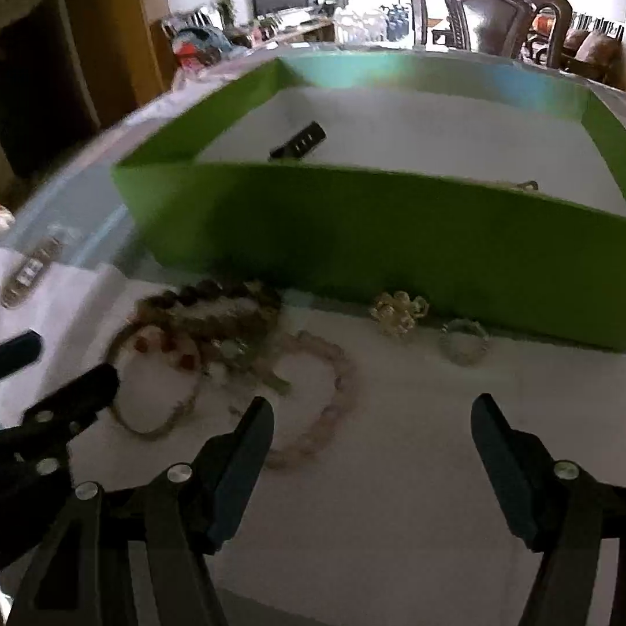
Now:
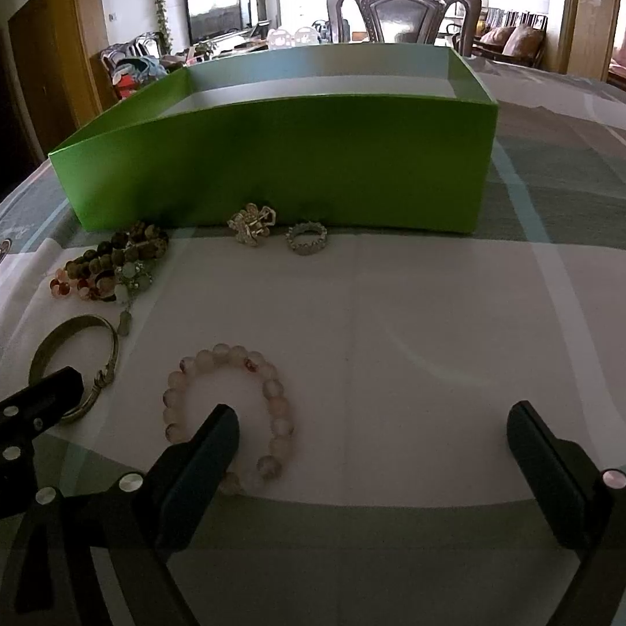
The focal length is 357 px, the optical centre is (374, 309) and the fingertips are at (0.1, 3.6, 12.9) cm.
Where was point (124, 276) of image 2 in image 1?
[223, 355]
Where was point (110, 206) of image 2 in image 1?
[190, 240]
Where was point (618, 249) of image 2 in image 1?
out of view
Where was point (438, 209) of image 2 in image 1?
[605, 329]
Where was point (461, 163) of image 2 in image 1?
out of view
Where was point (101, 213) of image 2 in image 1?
[178, 246]
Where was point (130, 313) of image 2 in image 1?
[233, 402]
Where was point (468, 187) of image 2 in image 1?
out of view
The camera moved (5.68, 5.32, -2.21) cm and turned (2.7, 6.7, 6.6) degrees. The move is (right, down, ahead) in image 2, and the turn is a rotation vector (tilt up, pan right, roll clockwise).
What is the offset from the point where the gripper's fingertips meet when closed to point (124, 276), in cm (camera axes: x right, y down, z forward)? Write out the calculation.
Same point in image 1: (223, 355)
Lens distortion: too large to triangulate
Depth by eye ≈ 14.8 cm
Right of the camera ≈ -12.7 cm
Down from the camera ≈ -1.7 cm
From the fingertips = (right, down, depth) - fingertips = (-12.7, -1.7, 14.8) - (0.1, 3.6, 12.9) = (-12.8, -5.3, 1.9) cm
Is that point where the fingertips would close? no
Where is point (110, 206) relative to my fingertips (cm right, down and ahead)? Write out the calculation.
Same point in image 1: (190, 240)
Lens distortion: too large to triangulate
Depth by eye ≈ 17.4 cm
Right of the camera ≈ -16.9 cm
Down from the camera ≈ -6.6 cm
From the fingertips = (right, down, depth) - fingertips = (-16.9, -6.6, 17.4) - (0.1, 3.6, 12.9) = (-17.0, -10.2, 4.5) cm
Is that point where the fingertips would close? no
